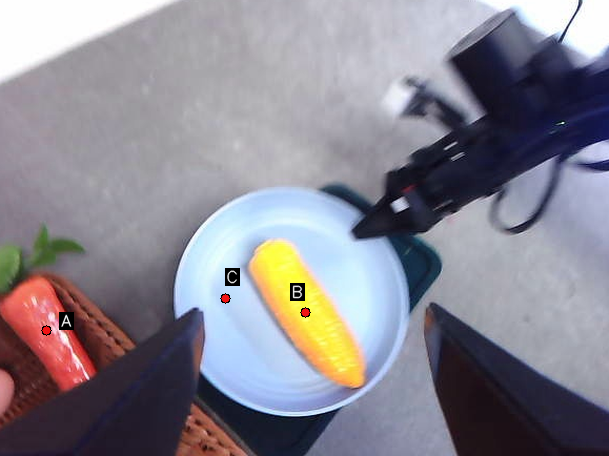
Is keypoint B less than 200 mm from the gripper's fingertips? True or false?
false
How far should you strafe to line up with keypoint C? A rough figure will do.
left by 88 mm
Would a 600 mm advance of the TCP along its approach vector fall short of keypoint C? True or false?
false
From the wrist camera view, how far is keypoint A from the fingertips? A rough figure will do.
roughly 324 mm
